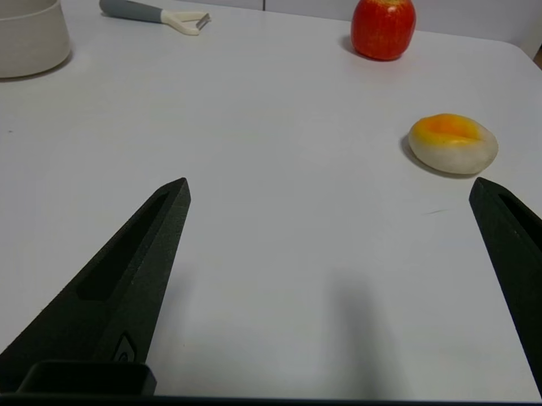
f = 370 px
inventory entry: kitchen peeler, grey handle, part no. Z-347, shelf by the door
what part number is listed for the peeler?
the peeler's part number is Z-347.

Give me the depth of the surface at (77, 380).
6cm

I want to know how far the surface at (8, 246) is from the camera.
24cm

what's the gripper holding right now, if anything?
it isn't holding anything.

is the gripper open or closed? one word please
open

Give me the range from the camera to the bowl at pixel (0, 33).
37cm

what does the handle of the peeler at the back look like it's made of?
it looks like it's made of plastic.

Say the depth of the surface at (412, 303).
22cm

